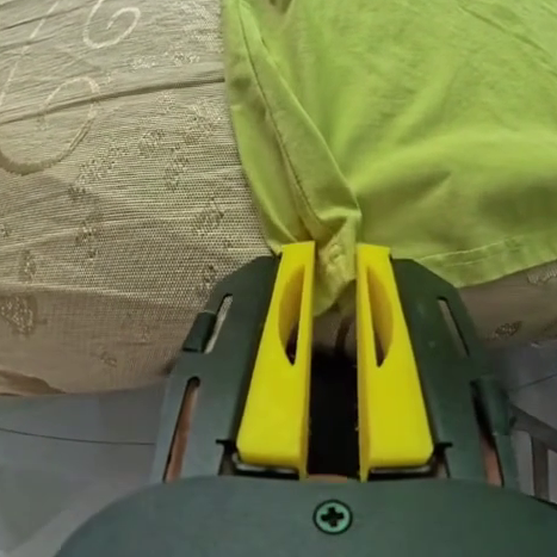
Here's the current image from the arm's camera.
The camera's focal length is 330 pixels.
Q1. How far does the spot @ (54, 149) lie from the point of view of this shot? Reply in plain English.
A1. Maybe 24.3 cm.

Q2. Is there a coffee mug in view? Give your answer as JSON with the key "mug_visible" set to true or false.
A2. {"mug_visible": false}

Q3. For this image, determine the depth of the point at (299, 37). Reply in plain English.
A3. Around 26.0 cm.

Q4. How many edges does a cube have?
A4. 12 edges

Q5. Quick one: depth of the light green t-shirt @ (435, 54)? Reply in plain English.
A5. It's 25.8 cm away.

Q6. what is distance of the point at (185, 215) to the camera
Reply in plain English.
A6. Depth: 23.2 cm.

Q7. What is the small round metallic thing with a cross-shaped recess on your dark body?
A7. A screw

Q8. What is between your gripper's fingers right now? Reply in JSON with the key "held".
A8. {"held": "edge of a light green cloth garment"}

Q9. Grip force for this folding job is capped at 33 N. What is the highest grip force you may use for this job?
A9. You may use a grip force of up to 33 N.

